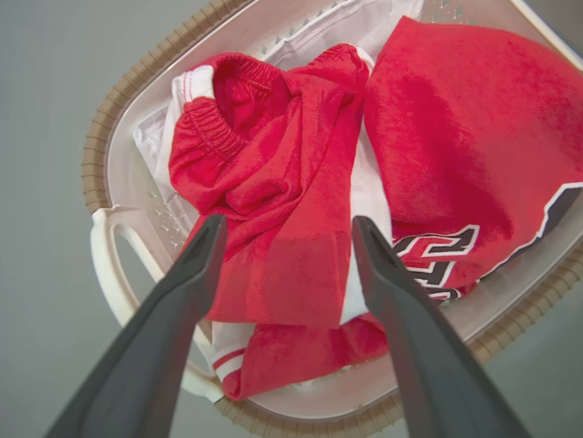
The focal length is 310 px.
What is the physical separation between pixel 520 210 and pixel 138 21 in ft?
1.329

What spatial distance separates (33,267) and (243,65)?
30.8 cm

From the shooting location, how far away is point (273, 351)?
162 millimetres

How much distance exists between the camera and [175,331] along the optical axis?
0.220 feet

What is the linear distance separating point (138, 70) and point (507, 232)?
21.9 cm

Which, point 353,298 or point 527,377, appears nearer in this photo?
point 353,298

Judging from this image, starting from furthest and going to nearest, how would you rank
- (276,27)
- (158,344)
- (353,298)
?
(276,27)
(353,298)
(158,344)

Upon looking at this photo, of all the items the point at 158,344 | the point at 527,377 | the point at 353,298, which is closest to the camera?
the point at 158,344

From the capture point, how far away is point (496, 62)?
16.7 centimetres

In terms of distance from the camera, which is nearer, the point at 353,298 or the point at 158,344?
the point at 158,344

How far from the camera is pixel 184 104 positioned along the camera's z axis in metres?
0.166

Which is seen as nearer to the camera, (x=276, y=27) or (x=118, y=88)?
(x=118, y=88)

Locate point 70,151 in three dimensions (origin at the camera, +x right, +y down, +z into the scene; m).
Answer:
(-0.240, -0.074, 0.323)

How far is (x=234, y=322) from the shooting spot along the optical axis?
167mm

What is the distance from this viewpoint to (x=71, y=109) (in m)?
0.326

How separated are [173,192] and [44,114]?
23.6 centimetres

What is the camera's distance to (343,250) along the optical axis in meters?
0.145

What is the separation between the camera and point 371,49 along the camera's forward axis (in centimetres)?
25.9

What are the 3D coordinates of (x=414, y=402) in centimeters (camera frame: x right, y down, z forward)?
(2.5, 3.7, 6.4)

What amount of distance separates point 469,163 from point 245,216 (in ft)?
0.407

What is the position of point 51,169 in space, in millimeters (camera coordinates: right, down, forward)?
(-261, -54, 322)

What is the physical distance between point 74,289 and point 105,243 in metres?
0.214

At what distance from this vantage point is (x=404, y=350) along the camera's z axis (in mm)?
70
